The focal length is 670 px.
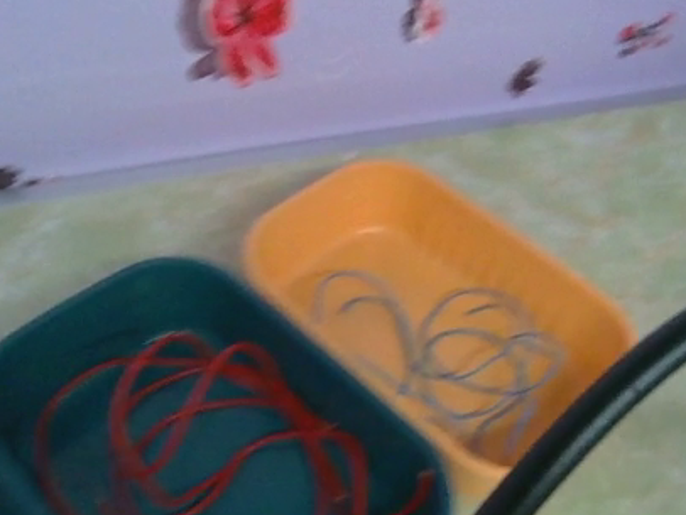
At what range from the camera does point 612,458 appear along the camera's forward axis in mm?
422

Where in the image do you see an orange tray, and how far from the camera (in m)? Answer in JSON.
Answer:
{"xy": [337, 228], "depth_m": 0.505}

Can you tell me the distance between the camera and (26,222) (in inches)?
20.03

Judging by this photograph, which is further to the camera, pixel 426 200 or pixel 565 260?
pixel 565 260

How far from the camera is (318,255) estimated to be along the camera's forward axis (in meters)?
0.502

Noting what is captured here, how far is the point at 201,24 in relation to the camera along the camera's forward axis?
516 millimetres

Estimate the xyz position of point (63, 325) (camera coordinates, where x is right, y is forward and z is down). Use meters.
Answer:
(-0.159, 0.381, 0.039)

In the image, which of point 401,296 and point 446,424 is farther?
point 401,296

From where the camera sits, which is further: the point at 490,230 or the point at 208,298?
the point at 490,230

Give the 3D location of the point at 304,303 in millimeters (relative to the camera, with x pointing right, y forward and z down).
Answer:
(-27, 475, 33)

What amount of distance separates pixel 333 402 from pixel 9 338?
0.181 meters

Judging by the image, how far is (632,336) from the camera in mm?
409

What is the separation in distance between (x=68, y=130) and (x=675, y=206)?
20.68 inches

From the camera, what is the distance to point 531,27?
629mm

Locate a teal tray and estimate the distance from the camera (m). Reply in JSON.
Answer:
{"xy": [191, 276], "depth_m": 0.412}

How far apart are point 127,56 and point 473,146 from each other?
30.8 centimetres

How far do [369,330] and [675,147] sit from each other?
1.313 ft

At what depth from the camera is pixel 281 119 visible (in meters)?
0.602

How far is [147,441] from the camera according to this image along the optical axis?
0.396 meters
